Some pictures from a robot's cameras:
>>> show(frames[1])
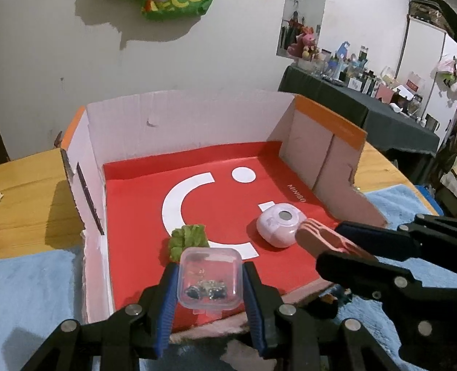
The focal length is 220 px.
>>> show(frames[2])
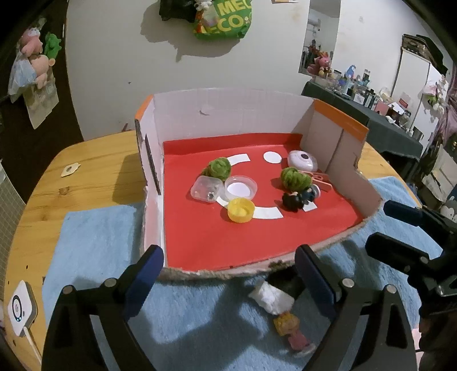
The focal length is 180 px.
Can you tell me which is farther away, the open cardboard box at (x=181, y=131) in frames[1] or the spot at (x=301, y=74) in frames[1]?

the spot at (x=301, y=74) in frames[1]

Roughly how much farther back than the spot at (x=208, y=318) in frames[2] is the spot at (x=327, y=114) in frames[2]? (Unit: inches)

4.4 inches

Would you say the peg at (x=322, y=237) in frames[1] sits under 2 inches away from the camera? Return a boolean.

false

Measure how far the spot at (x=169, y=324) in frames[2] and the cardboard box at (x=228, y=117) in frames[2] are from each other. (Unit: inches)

11.1 inches

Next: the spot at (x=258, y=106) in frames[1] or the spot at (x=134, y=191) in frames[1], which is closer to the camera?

the spot at (x=134, y=191) in frames[1]

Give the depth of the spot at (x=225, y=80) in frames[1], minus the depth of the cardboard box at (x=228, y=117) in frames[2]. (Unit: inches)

37.7 inches

